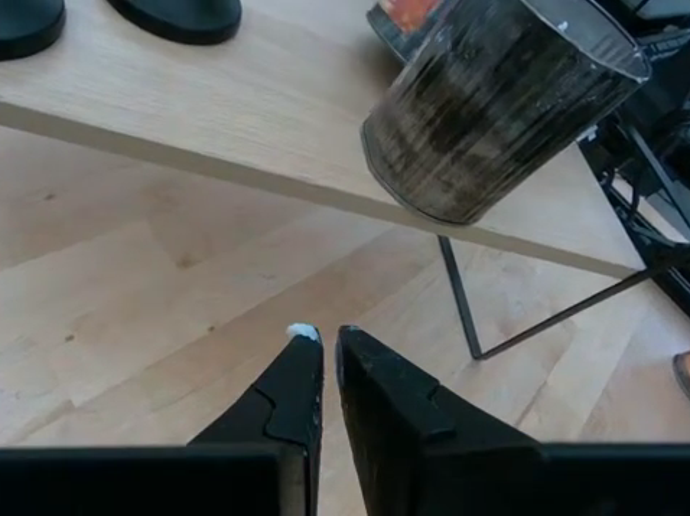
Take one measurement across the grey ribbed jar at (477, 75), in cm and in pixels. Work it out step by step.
True size ≈ 7.2 cm
Edges: (436, 25), (548, 160)
Apparent size = √((548 - 436)² + (160 - 25)²) = 175 px
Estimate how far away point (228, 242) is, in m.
0.344
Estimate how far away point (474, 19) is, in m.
0.171
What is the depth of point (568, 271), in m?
0.512
